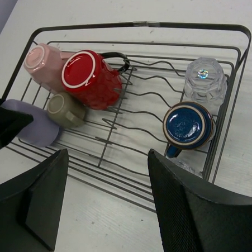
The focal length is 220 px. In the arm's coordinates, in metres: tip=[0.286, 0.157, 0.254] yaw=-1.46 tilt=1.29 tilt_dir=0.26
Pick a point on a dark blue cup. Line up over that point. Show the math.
Dark blue cup: at (187, 125)
Spot straight below the gripper: (175, 182)
Error right in the picture ≈ 0.040 m
Error up in the picture ≈ 0.055 m
Picture right, in the arm's axes = (cos(yaw), sin(yaw)) = (cos(-1.46), sin(-1.46)) = (0.111, -0.994)
Picture up, in the arm's axes = (-sin(yaw), cos(yaw)) = (0.994, 0.111)
Move = error right × picture right + error up × picture up = 0.040 × (0.111, -0.994) + 0.055 × (0.994, 0.111) = (0.059, -0.034) m
Goal = tip + move = (0.286, 0.157) + (0.059, -0.034) = (0.345, 0.123) m
Distance to move = √(0.059² + (-0.034)²) = 0.068 m
Lined up to begin with (within 0.02 m)? 0.068 ≥ 0.02, so no
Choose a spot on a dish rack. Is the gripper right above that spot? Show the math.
Dish rack: at (149, 24)
Spot straight below the gripper: (175, 182)
Error right in the picture ≈ -0.017 m
Error up in the picture ≈ 0.324 m
Picture right, in the arm's axes = (cos(yaw), sin(yaw)) = (cos(-1.46), sin(-1.46)) = (0.111, -0.994)
Picture up, in the arm's axes = (-sin(yaw), cos(yaw)) = (0.994, 0.111)
Move = error right × picture right + error up × picture up = -0.017 × (0.111, -0.994) + 0.324 × (0.994, 0.111) = (0.320, 0.053) m
Goal = tip + move = (0.286, 0.157) + (0.320, 0.053) = (0.606, 0.210) m
Distance to move = √(0.320² + 0.053²) = 0.324 m
Lined up (within 0.02 m)? 0.324 ≥ 0.02, so no
